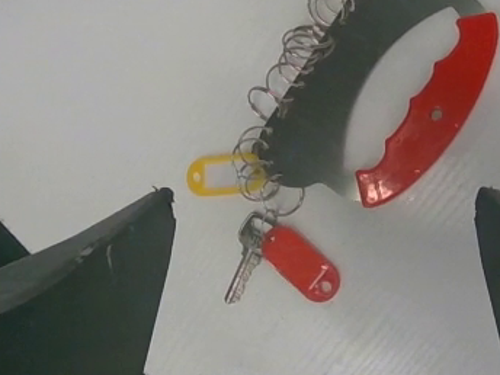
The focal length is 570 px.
Q1. Where would the red curved clip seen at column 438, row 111 land, bottom or top, once the image is given a quarter-turn counterclockwise?
[A] top [B] bottom
A1. [A] top

Q2. Trimming a strip off just one side edge, which side, right or left, would you crop to cut out the red tag seen at column 289, row 252 but keep the red curved clip?
[A] right [B] left
A2. [B] left

Q3. If some code reports x(the yellow tag seen at column 199, row 180) > x(the red tag seen at column 289, row 252) for this photo, which way across the image, right or left, does its x-axis run?
[A] left [B] right
A3. [A] left

Q4. If objects in the photo were listed from top to bottom, which of the red tag seen at column 289, row 252 or the red curved clip would come later?
[A] the red tag [B] the red curved clip
A4. [A] the red tag

